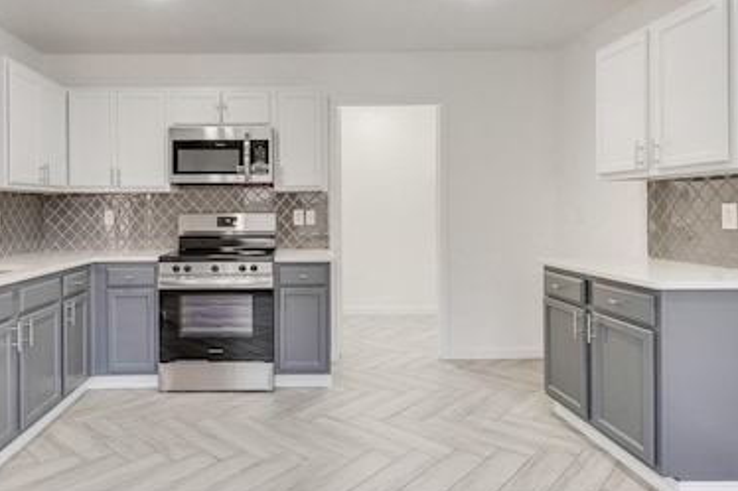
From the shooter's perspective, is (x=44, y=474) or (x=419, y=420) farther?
(x=419, y=420)

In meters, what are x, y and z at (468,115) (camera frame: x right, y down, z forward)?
(0.78, -1.07, 4.39)

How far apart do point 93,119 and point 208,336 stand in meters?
1.85

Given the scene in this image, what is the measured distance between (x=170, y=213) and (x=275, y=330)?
1.38m

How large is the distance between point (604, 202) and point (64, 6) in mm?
3769

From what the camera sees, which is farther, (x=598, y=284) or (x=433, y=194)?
(x=433, y=194)

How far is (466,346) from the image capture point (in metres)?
4.50

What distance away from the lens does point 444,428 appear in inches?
123

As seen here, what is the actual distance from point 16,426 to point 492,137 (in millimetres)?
3819

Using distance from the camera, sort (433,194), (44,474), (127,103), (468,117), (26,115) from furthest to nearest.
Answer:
(433,194)
(468,117)
(127,103)
(26,115)
(44,474)

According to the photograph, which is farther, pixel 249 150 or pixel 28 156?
pixel 249 150

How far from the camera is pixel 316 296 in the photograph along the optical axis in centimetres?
364

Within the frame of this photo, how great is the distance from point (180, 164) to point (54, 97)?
1003 millimetres

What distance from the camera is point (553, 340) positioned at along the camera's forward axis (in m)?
3.28

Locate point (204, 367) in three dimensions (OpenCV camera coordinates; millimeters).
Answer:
(-1124, 815, 3493)

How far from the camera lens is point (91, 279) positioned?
3366 mm

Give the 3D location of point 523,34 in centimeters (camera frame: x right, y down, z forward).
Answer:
(111, -157, 400)

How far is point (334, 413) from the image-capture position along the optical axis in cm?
329

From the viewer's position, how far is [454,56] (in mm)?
4345

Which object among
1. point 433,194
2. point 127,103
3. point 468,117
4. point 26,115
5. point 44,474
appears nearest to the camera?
point 44,474

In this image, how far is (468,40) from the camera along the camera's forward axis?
406 cm

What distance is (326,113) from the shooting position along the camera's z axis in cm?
401

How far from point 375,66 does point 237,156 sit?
1.41 metres
